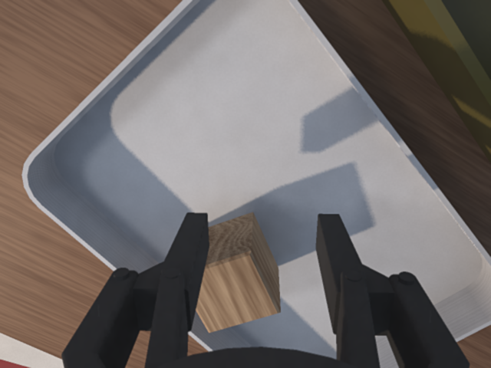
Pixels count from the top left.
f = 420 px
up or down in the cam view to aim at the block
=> down
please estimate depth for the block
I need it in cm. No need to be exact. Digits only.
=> 18
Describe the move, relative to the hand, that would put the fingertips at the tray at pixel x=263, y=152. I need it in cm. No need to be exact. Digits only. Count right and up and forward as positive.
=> 0, 2, 4
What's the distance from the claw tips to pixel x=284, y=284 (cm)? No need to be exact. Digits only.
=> 7
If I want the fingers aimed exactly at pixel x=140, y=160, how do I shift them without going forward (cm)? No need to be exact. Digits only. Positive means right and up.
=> -6, 1
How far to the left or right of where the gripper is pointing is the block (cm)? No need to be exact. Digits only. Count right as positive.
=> -1
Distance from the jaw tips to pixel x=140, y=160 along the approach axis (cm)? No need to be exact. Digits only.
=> 4
